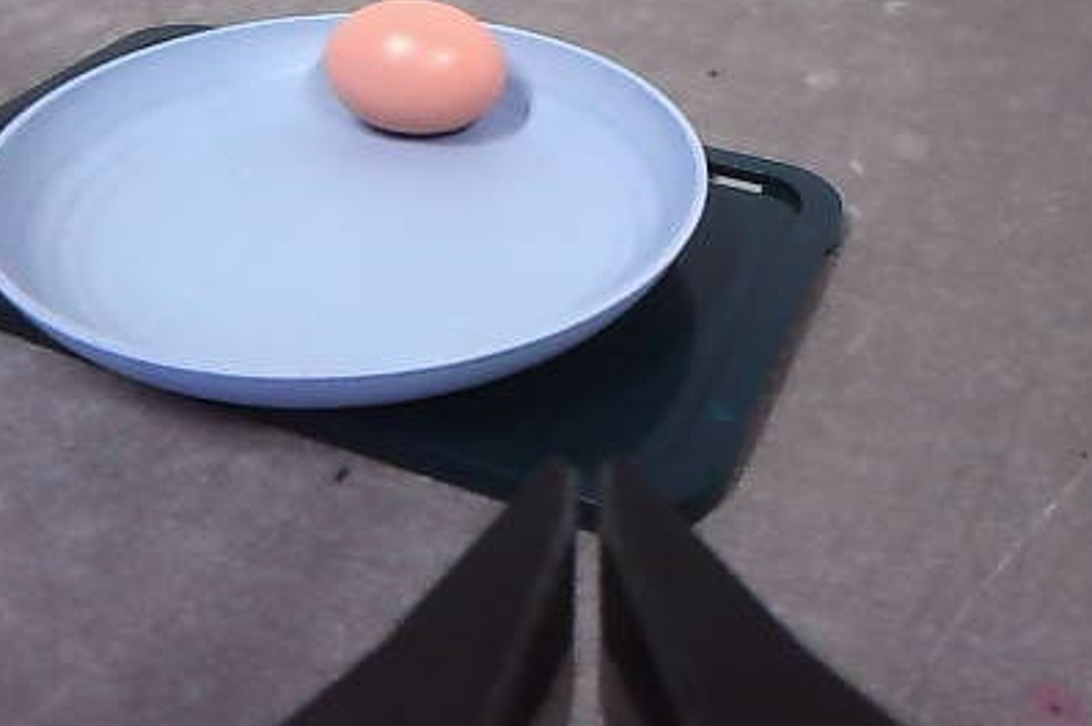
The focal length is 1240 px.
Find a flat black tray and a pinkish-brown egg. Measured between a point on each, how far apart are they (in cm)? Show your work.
Flat black tray: pixel (738, 287), depth ≈ 35.2 cm
Pinkish-brown egg: pixel (416, 67), depth ≈ 38.4 cm
Offset in the image plane ≈ 11.6 cm
Depth offset = 38.4 - 35.2 = 3.2 cm
Distance = sqrt(offset in the image plane^2 + depth offset^2) = sqrt(11.6^2 + 3.2^2) = 12.0 cm
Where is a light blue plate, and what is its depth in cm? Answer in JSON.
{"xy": [232, 257], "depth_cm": 34.8}
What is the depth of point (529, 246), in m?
0.356
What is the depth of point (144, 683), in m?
0.240
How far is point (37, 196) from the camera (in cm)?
34.8
